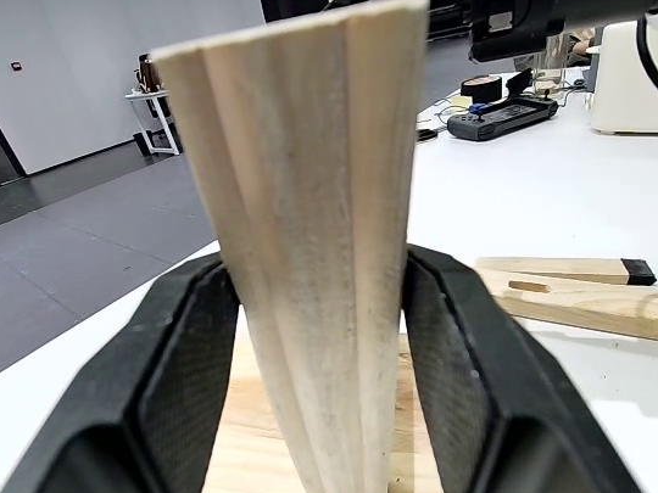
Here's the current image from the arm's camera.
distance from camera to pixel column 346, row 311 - 0.085 metres
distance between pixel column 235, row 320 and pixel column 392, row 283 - 0.038 metres
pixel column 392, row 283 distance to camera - 0.081 metres
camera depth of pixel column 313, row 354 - 0.094 metres
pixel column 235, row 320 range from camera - 0.088 metres
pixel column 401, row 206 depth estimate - 0.072 metres
